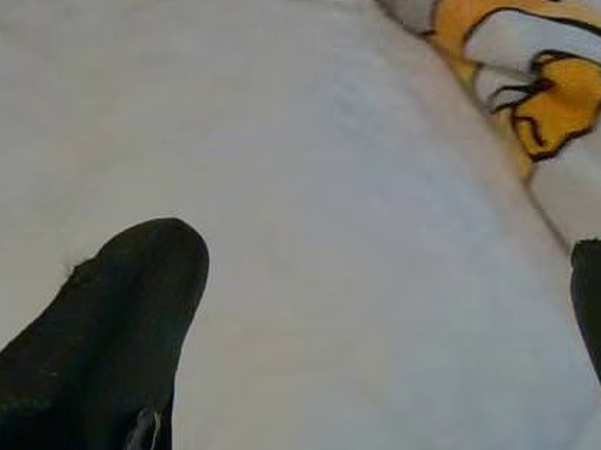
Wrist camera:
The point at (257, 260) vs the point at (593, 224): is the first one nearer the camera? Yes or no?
no

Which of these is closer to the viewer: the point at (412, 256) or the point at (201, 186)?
the point at (412, 256)

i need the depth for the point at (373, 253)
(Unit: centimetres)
34.8 centimetres

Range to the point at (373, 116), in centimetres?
43.8 centimetres

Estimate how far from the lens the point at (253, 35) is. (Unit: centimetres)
55.2 centimetres

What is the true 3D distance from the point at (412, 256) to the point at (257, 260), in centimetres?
9.2 centimetres

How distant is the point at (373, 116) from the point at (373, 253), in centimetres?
13.4 centimetres

